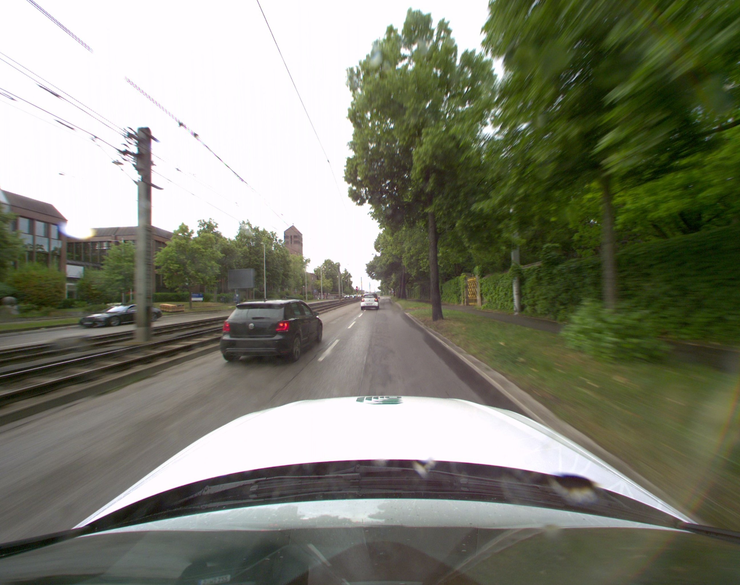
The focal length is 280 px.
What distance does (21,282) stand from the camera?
72.4ft

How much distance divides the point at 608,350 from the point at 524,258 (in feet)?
45.1

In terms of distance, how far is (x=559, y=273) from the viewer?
11.5m

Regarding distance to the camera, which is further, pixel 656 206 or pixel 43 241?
pixel 43 241

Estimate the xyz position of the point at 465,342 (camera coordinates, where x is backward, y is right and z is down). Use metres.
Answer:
(-7.17, 2.35, 1.33)

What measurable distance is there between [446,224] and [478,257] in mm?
8241

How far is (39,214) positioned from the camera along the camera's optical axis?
2769 centimetres

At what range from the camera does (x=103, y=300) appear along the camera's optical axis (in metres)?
30.5

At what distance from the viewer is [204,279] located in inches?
1232

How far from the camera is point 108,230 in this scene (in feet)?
131

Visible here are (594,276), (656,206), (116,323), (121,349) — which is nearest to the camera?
(121,349)

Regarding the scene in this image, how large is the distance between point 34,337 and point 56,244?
22.5 metres

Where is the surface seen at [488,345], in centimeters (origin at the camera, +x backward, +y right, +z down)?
(-652, 267, 128)

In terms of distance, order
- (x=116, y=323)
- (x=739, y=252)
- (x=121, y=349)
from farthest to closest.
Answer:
(x=116, y=323), (x=121, y=349), (x=739, y=252)

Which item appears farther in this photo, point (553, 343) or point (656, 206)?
point (656, 206)

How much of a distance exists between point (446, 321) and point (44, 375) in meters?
11.0

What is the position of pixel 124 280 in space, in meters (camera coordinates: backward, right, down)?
(-23.36, -21.19, -0.84)

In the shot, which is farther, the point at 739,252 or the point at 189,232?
the point at 189,232

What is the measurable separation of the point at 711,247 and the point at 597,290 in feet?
9.83

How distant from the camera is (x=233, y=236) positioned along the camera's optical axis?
164 feet

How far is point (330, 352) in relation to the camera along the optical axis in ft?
23.5

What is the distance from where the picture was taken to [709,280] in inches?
245

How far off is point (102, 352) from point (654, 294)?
15.4 m
